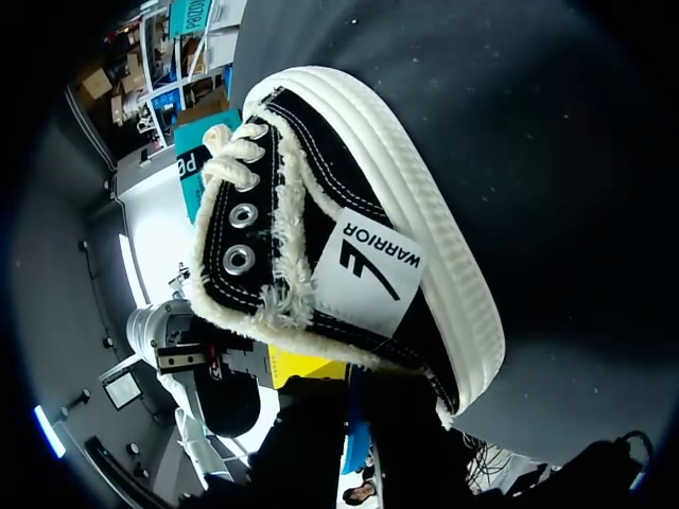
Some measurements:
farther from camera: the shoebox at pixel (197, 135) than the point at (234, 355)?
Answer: Yes.
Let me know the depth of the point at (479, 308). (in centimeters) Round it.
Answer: Its depth is about 8 cm.
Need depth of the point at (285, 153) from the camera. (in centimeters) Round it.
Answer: I'd say 8 cm.
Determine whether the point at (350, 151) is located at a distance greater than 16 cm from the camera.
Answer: No.
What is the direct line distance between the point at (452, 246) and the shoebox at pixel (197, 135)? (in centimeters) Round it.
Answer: Looks like 48 cm.
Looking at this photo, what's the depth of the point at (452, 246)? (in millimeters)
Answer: 84 mm from the camera.
